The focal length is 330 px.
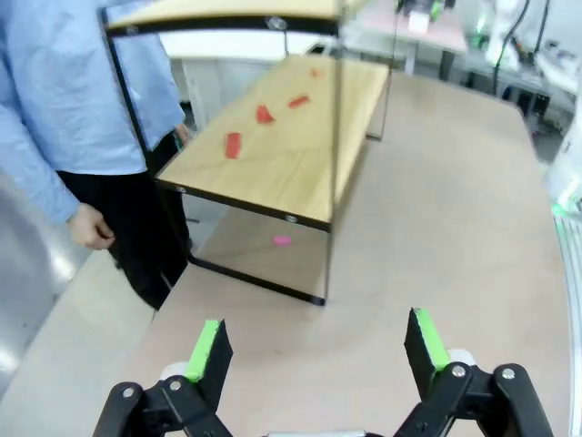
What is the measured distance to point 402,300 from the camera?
0.420 metres

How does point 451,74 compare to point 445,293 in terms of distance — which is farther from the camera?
point 451,74

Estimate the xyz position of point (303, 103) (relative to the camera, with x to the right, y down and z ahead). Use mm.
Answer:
(16, -172, 448)

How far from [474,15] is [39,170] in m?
3.353

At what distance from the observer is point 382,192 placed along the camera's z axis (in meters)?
0.555

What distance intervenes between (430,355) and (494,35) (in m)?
1.918

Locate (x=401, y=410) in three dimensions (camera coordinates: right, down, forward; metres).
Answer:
(0.126, 0.213, 0.323)

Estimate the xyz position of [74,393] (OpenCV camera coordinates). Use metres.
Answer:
(-0.918, 0.714, 1.041)

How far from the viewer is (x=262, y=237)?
0.497m

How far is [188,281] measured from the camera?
1.463 feet

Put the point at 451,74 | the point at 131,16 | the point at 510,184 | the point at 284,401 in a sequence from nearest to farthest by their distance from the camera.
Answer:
the point at 131,16 < the point at 284,401 < the point at 510,184 < the point at 451,74

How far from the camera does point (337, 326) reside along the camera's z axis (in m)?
0.399

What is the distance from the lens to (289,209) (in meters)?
0.310

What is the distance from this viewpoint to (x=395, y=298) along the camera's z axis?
422 millimetres

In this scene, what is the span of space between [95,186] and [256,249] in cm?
40.7

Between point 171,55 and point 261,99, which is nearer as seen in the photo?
point 261,99

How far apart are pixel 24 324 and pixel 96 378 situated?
25.27 inches

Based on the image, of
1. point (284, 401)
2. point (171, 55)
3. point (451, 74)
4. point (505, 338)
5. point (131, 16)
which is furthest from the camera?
point (451, 74)

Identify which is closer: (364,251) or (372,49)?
(364,251)

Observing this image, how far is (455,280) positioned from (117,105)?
63.0cm

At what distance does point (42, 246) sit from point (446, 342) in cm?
213.7

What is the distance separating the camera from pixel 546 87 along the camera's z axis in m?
1.328

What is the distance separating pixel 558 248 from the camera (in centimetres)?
46.2
